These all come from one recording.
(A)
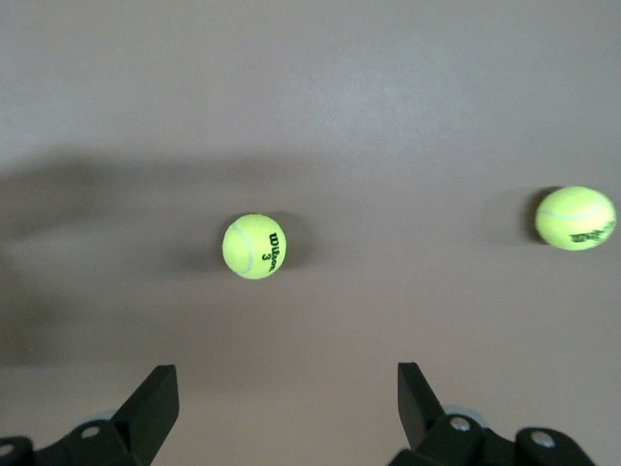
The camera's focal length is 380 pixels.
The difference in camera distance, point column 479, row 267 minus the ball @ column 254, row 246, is 73 mm.
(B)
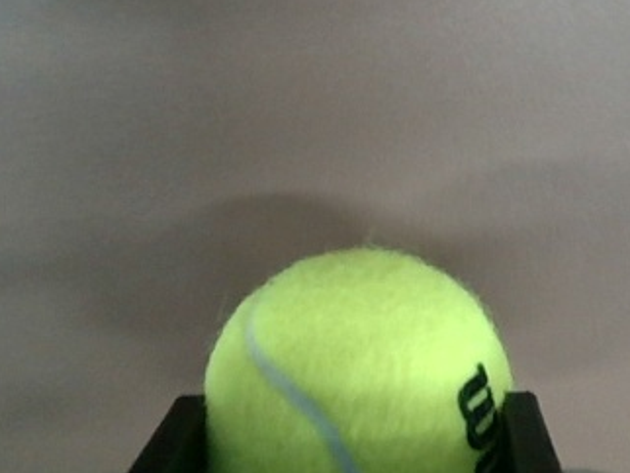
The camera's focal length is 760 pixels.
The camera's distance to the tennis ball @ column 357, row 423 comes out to 130 mm.
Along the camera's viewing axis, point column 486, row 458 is 136 mm out.
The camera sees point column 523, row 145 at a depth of 200 mm.
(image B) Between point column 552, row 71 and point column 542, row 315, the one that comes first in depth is point column 552, row 71.
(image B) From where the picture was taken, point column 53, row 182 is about 216 mm away.
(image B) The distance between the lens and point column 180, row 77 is 200 mm.
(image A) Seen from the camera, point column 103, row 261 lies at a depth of 440 mm.
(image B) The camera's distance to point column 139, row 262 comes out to 224 mm.
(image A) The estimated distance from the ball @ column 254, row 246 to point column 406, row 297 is 199 mm.
